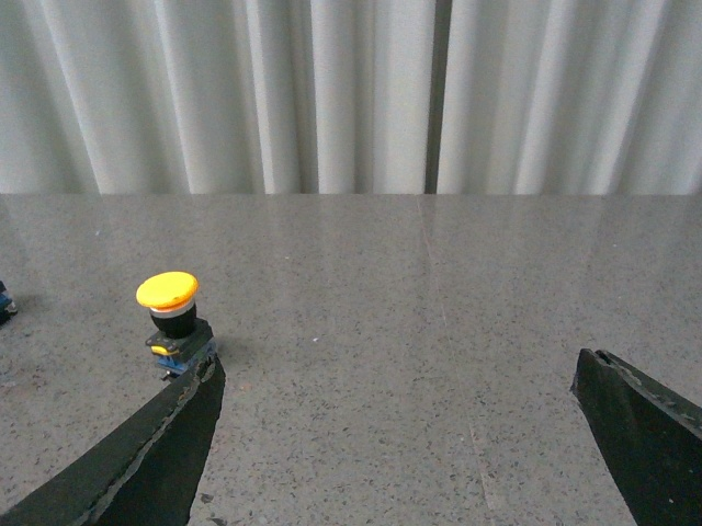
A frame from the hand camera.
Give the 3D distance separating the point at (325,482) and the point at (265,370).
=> 10.4 cm.
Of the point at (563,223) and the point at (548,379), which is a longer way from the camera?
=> The point at (563,223).
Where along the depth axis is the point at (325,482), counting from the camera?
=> 25.0 cm.
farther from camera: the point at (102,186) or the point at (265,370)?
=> The point at (102,186).
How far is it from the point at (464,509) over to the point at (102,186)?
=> 68.3 cm.
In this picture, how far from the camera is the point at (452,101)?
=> 60.2 cm.
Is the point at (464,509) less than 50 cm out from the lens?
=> Yep.
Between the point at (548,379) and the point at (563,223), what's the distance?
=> 30.5 cm.
